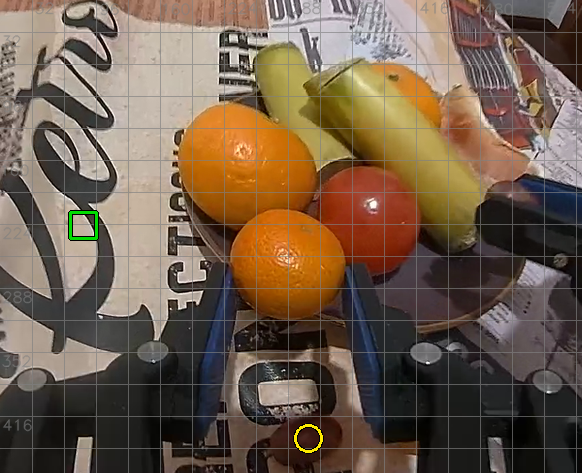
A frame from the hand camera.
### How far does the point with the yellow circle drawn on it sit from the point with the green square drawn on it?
0.144 m

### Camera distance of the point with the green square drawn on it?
0.188 m

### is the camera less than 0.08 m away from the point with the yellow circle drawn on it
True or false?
false

